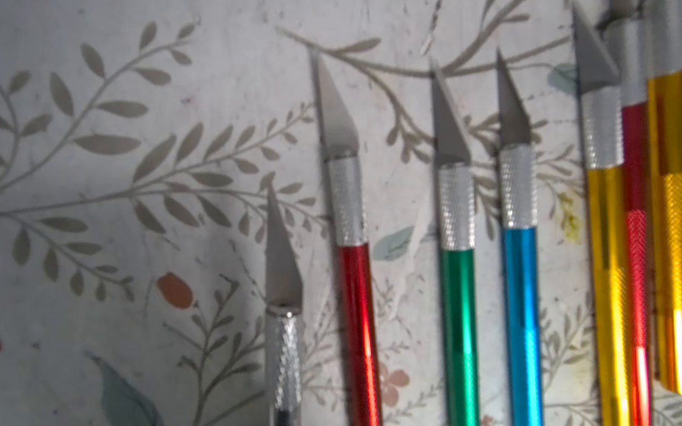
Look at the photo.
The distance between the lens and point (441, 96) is 10.1 centimetres.
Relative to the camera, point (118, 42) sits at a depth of 7.5 centimetres.
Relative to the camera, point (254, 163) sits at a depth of 8.6 centimetres.
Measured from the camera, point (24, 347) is 6.9 centimetres away.
